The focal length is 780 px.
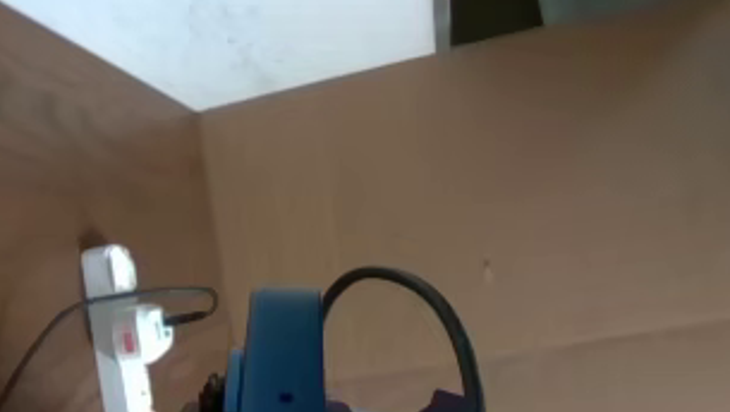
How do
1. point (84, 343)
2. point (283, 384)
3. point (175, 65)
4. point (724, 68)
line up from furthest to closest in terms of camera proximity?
point (724, 68) → point (175, 65) → point (84, 343) → point (283, 384)

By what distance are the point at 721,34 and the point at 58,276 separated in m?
0.824

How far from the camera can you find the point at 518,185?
1.032 m

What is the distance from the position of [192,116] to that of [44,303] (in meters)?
0.553

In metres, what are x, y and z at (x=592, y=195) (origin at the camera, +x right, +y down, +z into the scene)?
(0.280, -0.015, 1.014)

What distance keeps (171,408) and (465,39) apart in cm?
60.9

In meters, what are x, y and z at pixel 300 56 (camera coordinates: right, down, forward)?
(-0.080, -0.181, 0.931)

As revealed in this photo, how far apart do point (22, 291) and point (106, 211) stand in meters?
0.189

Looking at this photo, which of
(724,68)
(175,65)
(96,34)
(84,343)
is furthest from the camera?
(724,68)

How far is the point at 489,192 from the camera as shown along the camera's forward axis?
103.8cm

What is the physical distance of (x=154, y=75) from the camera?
2.962 feet

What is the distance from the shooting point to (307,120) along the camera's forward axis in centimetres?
109.2

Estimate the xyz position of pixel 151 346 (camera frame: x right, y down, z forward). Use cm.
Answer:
(-18.5, 12.1, 66.3)

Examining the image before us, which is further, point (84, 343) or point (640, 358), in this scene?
point (640, 358)

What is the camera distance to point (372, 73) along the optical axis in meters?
1.077

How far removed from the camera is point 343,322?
1.069m

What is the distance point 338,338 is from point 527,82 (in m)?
0.421

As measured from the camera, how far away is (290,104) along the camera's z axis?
3.604 feet

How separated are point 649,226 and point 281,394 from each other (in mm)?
983

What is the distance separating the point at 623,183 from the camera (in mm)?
1008

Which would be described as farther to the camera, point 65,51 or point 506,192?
point 506,192

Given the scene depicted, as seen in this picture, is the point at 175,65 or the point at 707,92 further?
the point at 707,92

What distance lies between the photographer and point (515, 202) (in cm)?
103.2
